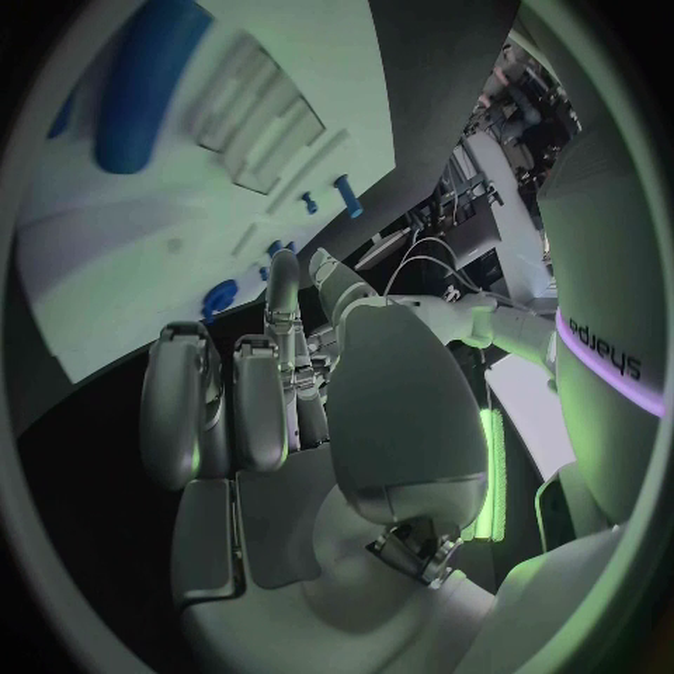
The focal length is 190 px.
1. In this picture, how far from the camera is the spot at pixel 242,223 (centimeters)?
17.9 centimeters
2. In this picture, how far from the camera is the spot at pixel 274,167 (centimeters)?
12.0 centimeters
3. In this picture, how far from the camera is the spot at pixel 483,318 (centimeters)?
38.9 centimeters
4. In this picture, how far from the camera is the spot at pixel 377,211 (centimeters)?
44.0 centimeters
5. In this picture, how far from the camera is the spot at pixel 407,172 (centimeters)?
31.1 centimeters
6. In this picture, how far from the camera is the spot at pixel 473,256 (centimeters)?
118.0 centimeters
